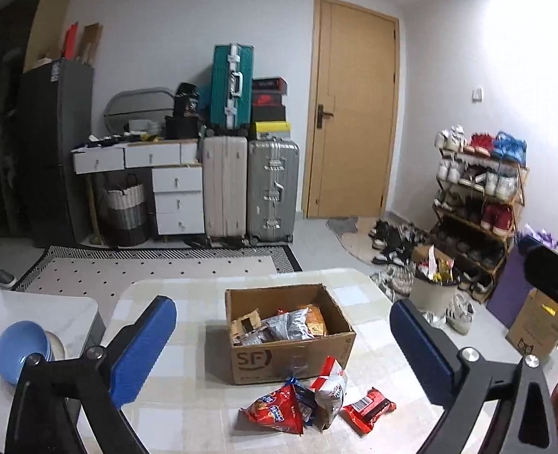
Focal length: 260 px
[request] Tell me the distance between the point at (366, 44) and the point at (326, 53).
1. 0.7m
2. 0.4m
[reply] 1.
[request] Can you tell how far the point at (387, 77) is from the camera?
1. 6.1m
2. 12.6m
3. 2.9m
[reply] 3.
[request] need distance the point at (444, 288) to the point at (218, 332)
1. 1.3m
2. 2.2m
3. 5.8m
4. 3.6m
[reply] 1.
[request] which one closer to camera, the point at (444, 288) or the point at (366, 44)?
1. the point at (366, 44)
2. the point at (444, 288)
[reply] 2.
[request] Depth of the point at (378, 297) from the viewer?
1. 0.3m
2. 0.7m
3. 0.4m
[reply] 2.
